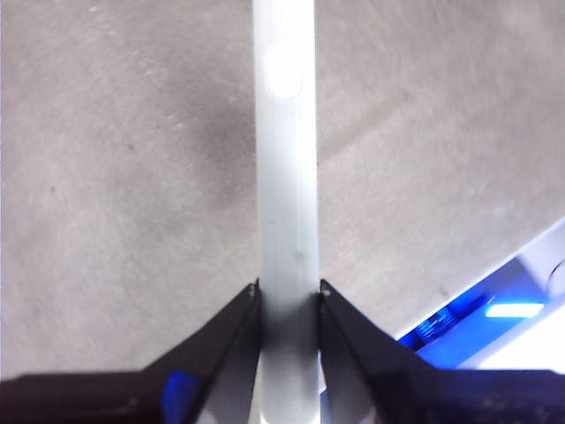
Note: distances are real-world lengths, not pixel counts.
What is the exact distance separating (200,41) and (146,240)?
0.584 ft

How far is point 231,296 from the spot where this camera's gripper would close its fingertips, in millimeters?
193

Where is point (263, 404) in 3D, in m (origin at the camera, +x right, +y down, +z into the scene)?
(-0.007, 0.056, 0.117)

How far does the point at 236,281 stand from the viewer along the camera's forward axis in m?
0.32

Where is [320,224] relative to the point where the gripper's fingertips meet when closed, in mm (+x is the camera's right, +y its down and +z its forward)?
(25, -17, 188)

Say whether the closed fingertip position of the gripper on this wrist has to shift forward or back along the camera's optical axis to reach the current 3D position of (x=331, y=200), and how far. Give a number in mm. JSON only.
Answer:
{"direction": "forward", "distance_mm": 192}

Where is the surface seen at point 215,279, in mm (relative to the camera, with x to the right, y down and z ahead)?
(-58, 53, 318)

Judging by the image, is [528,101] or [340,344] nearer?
[340,344]

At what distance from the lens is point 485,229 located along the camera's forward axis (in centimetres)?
31.8

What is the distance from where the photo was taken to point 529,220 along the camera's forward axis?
318 millimetres

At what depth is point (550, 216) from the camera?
31.8cm

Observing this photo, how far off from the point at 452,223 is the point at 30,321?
34.3 centimetres

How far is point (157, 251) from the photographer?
32.3cm

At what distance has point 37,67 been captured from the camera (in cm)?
35.3

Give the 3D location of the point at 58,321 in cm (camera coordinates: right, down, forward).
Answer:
(-18.2, 8.6, 31.8)

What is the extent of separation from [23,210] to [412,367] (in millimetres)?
354

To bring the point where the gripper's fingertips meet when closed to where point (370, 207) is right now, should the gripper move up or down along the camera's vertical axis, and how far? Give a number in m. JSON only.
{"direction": "up", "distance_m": 0.031}

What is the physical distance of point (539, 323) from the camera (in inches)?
12.21

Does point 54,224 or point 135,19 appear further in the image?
point 135,19

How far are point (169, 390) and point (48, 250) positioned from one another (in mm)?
323

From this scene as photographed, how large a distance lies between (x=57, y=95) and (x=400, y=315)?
13.38 inches

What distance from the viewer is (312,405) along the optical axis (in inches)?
4.54

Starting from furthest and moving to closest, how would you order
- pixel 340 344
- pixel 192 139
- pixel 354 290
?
pixel 192 139
pixel 354 290
pixel 340 344

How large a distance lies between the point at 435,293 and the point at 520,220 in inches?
3.53

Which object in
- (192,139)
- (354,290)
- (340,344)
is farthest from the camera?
(192,139)

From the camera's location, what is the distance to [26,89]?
1.149 ft
